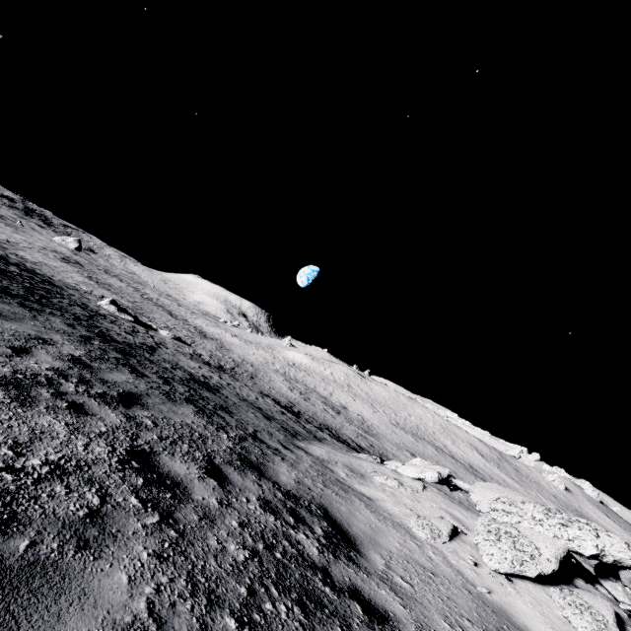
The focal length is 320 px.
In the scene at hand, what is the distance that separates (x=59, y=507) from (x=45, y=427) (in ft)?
4.58

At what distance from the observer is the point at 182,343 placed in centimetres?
3684

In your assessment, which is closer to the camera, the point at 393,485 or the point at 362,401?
the point at 393,485

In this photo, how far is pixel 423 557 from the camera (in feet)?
15.9

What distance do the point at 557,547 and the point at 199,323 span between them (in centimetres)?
7646

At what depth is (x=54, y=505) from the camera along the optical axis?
2297 millimetres

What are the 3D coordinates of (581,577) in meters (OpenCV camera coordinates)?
(6.38, 6.28, 7.57)

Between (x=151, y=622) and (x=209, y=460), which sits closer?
(x=151, y=622)

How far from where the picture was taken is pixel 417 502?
287 inches

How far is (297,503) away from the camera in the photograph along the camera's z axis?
4.68 m

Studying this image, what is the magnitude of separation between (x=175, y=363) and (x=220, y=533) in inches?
560

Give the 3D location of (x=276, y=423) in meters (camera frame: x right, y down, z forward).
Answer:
(-1.61, 4.45, 13.01)

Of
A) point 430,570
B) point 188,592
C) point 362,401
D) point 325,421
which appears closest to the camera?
point 188,592

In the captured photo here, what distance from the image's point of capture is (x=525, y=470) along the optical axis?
7000cm

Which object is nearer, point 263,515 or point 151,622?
point 151,622

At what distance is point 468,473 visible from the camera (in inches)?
1826

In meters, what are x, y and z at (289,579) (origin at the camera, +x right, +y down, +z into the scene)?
(-0.24, 2.42, 2.89)

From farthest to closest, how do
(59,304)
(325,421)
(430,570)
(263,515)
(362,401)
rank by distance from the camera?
(362,401), (325,421), (59,304), (430,570), (263,515)

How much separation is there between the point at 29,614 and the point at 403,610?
327cm

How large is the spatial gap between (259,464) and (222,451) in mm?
745

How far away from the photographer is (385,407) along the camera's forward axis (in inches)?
2596

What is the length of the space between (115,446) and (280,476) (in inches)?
110

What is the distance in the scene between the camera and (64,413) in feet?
12.5
